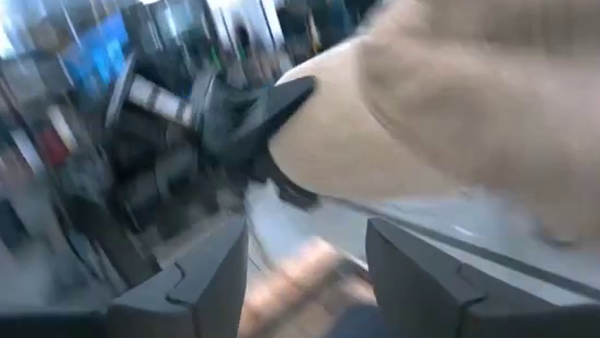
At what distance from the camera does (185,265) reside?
0.073 meters

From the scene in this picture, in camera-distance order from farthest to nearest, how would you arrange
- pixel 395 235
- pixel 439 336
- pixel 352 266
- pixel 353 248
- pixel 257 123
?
pixel 353 248 → pixel 352 266 → pixel 257 123 → pixel 395 235 → pixel 439 336

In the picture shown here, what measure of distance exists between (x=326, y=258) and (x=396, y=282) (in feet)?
2.683

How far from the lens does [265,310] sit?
2.538 feet

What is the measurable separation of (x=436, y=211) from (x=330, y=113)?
2411 mm

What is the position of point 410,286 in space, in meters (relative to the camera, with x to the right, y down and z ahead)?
(0.024, 0.026, 0.080)

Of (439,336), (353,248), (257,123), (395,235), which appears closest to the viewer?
(439,336)

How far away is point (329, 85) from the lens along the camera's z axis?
22.7 centimetres

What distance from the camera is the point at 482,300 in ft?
0.206

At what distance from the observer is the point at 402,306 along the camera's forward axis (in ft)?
0.278

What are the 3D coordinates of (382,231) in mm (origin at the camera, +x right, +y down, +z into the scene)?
(22, 16, 96)

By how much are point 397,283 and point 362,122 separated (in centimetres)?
14.5

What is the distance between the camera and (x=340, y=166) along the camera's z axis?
0.763 ft

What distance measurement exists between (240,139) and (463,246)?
2.119 meters

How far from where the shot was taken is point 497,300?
6.3 cm

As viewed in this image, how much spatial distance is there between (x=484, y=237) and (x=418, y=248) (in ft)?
7.474

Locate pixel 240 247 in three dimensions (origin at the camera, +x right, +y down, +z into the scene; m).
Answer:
(-0.014, 0.019, 0.085)

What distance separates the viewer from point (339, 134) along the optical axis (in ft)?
0.741

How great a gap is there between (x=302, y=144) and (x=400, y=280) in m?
0.158

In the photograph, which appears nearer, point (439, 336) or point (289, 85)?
point (439, 336)

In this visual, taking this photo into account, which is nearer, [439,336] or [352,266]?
[439,336]

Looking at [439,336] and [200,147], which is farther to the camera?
[200,147]

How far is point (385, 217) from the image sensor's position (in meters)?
2.546
